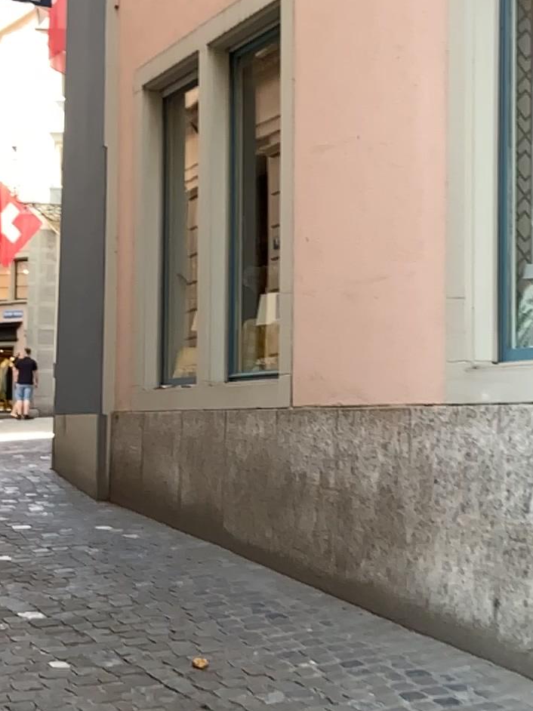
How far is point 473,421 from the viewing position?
4.68m

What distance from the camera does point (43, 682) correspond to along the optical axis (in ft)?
13.6

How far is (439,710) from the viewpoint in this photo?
4.01m

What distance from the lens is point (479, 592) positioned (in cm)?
464
